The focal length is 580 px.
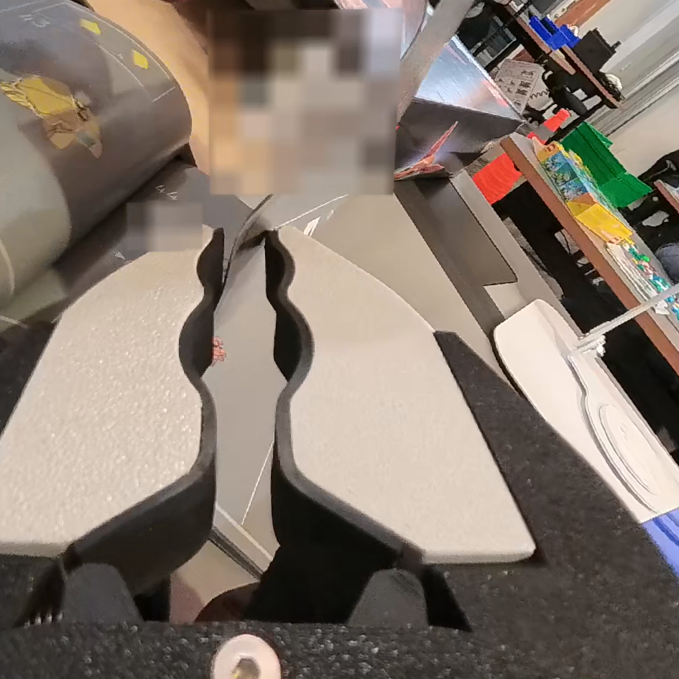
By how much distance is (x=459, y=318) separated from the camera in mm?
381

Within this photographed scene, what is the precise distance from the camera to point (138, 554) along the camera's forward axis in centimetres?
6.9

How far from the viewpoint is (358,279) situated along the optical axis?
110 millimetres

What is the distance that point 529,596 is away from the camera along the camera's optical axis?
0.224 ft

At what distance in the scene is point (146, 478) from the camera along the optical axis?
0.070 meters

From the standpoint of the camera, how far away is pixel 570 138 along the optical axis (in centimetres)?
188.1

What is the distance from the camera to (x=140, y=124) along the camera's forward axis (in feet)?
0.619

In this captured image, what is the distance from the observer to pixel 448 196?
50.3cm

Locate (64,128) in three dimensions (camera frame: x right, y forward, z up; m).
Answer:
(-0.083, 0.157, 0.065)

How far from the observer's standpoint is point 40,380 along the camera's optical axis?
7.9 cm

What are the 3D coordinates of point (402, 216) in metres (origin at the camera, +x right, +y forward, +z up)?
(0.040, 0.405, 0.090)
